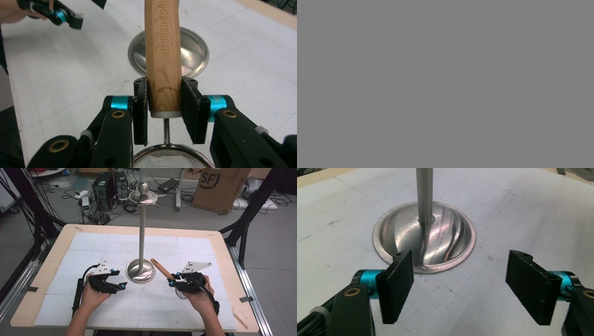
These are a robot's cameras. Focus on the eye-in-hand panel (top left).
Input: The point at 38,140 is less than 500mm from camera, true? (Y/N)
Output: Y
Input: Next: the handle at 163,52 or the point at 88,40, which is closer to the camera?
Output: handle at 163,52
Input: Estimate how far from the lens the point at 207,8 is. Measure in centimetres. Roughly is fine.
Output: 36
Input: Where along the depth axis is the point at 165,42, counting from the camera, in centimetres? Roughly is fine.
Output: 9
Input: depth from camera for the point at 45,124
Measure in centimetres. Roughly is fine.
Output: 21
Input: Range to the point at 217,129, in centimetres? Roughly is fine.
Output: 6
